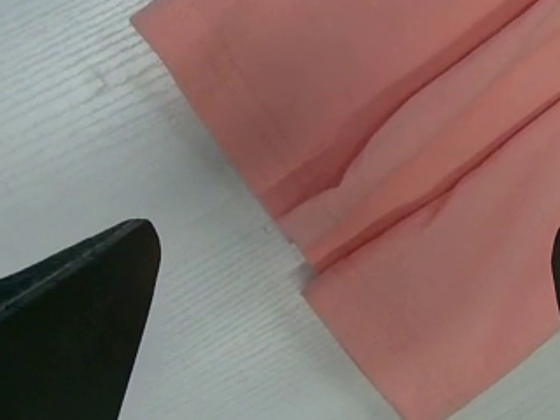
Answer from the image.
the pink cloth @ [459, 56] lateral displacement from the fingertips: Right 1.5 inches
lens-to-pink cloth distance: 11.7 inches
